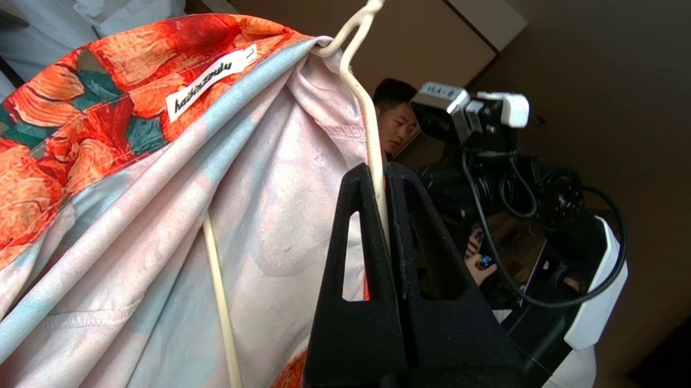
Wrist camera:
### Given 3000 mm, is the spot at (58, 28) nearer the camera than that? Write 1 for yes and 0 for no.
1

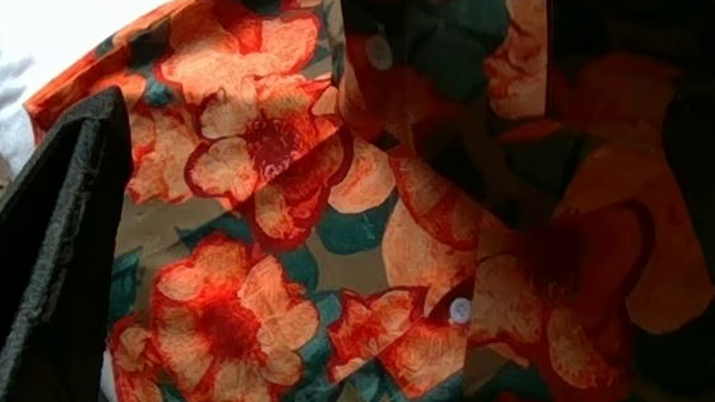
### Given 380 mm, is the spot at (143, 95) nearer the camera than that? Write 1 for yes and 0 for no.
0

